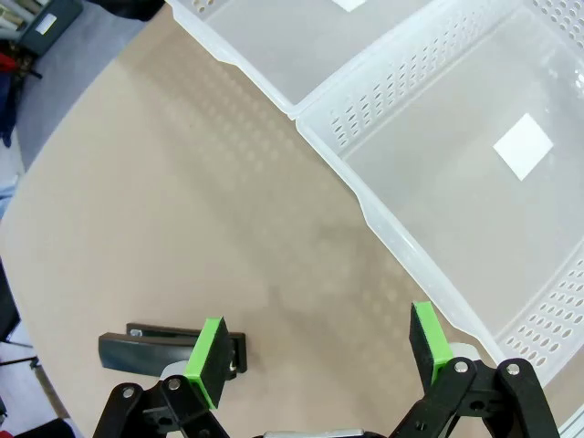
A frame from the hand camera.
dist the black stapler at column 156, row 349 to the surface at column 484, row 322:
246 mm
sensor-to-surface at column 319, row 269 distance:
244 mm
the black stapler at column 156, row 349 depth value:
221 mm
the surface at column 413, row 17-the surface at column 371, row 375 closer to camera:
the surface at column 413, row 17
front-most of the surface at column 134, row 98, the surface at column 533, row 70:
the surface at column 533, row 70
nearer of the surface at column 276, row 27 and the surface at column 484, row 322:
the surface at column 484, row 322
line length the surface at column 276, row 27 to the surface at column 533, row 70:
241 mm
